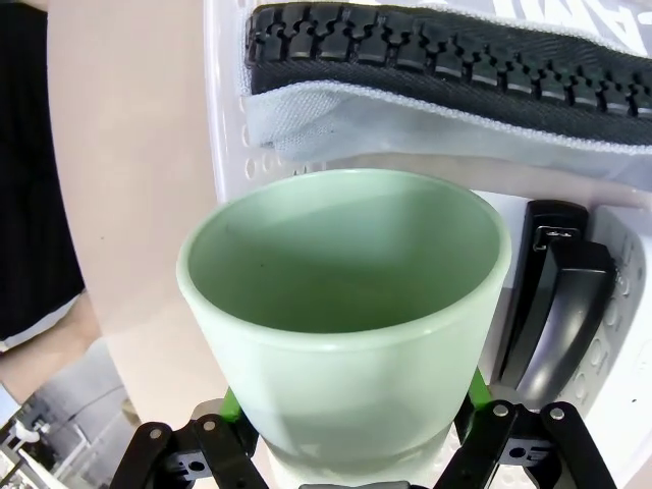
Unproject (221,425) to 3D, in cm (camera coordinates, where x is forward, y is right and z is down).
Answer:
(10.1, -3.2, 5.4)

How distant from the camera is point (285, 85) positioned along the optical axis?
0.275 ft

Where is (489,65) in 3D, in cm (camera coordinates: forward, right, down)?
(6.6, 3.4, -3.9)

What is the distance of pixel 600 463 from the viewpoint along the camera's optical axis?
0.07 meters

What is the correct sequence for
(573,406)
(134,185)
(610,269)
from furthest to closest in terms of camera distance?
1. (134,185)
2. (610,269)
3. (573,406)

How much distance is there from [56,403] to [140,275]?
2.70m

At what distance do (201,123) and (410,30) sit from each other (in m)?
0.16

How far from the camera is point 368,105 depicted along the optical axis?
94 millimetres

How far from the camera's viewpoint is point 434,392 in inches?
3.08

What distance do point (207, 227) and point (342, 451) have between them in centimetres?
7.3

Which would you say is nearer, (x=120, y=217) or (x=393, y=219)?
(x=393, y=219)

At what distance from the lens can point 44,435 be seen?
7.652 feet

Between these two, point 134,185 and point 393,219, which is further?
point 134,185

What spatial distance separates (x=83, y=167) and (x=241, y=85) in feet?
0.69

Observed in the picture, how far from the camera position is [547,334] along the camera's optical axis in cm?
13.5

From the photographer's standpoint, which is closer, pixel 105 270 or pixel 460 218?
pixel 460 218

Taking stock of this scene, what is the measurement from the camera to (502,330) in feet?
0.62

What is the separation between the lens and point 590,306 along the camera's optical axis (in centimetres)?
12.3

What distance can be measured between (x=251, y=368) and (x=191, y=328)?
0.695ft

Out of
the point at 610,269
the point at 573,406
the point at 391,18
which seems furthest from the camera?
the point at 610,269

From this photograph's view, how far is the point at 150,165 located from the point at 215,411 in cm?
16.9

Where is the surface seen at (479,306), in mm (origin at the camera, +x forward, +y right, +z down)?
(68, 30, 11)

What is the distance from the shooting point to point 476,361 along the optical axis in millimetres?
88
